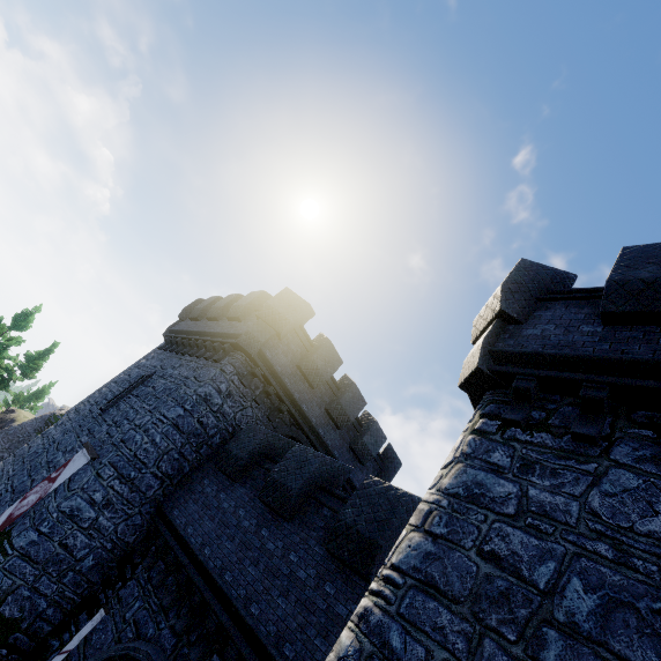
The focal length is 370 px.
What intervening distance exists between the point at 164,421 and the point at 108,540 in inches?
151

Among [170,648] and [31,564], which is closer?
[170,648]

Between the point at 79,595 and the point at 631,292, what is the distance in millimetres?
16144

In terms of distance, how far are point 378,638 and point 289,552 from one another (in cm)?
481

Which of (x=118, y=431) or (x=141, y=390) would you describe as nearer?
(x=118, y=431)

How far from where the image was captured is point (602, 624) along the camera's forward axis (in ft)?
11.4

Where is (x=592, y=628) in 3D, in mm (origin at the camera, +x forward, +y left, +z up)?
(3504, -2562, -2912)

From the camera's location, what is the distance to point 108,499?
1188 cm

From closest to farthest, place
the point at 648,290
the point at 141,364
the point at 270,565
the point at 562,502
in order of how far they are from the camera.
the point at 562,502
the point at 648,290
the point at 270,565
the point at 141,364

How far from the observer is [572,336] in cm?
616

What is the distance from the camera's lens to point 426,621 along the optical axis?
4.24 m

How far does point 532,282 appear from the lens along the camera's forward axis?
25.3 feet

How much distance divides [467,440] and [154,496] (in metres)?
11.2

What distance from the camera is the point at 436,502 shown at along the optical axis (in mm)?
5408

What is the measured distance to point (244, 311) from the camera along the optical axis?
1658 cm

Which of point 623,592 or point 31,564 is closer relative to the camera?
point 623,592

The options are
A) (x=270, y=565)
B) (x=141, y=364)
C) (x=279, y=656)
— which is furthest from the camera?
(x=141, y=364)

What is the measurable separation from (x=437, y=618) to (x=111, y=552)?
11.8 m

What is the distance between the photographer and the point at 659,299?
5430 mm

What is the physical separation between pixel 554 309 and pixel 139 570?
1335 centimetres

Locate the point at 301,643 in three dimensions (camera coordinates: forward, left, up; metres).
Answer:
(6.88, 0.53, -5.81)

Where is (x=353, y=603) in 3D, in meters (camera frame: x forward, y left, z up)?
(7.00, -0.44, -5.20)

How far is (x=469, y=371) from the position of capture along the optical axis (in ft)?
22.8
